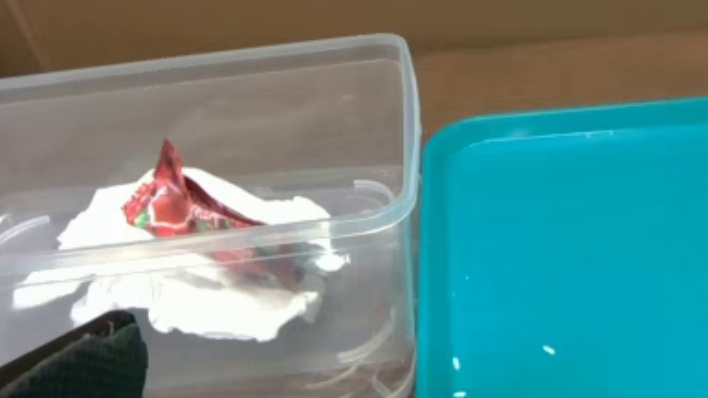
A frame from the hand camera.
lateral correction for the white napkin at (208,303)	left
fingers to the white napkin at (208,303) forward along the gripper's pointing direction	133 mm
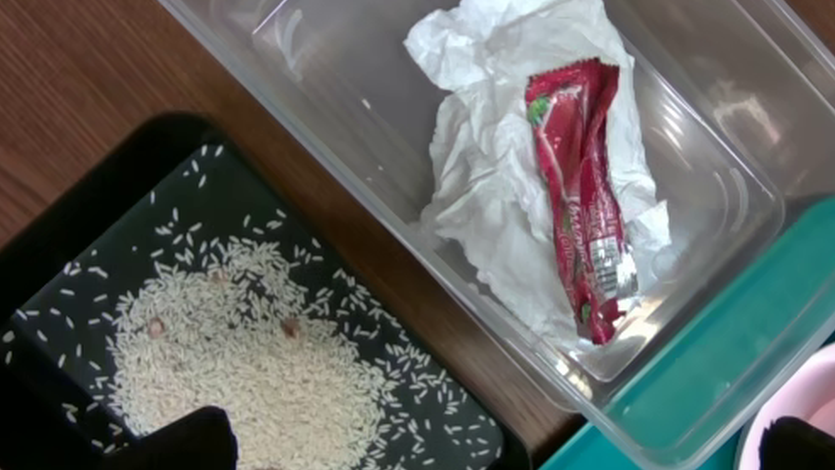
lateral correction for the black tray at (100,219)	left
fingers to the black tray at (100,219) forward along the gripper's pointing direction	205 mm
